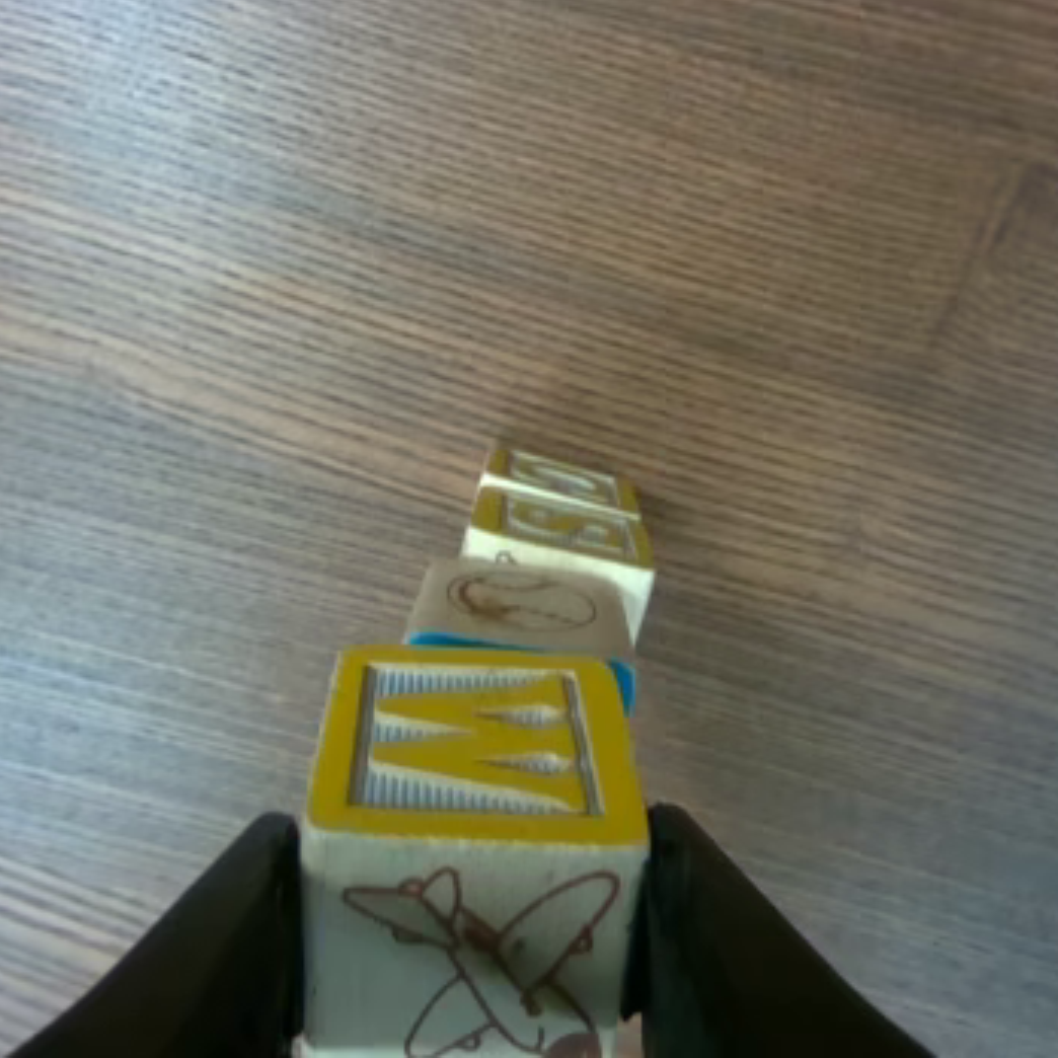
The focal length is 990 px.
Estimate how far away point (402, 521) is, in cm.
21.3
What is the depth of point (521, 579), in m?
0.142
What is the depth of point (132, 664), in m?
0.227
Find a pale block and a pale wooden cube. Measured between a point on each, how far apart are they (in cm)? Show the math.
Pale block: at (548, 536), depth: about 15.5 cm
Pale wooden cube: at (475, 825), depth: about 8.5 cm
Offset across the image: about 2.6 cm
Depth offset = 15.5 - 8.5 = 7.0 cm
Distance = sqrt(offset across the image^2 + depth offset^2) = sqrt(2.6^2 + 7.0^2) = 7.5 cm
